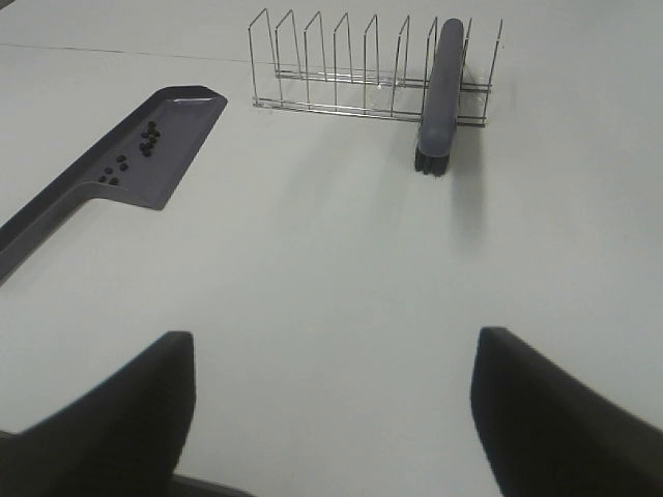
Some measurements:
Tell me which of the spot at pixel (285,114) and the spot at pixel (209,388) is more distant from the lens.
The spot at pixel (285,114)
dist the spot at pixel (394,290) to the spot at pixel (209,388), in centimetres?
17.3 centimetres
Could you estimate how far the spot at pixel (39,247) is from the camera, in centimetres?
51.3 centimetres
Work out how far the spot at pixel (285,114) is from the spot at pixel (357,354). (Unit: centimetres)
36.6 centimetres
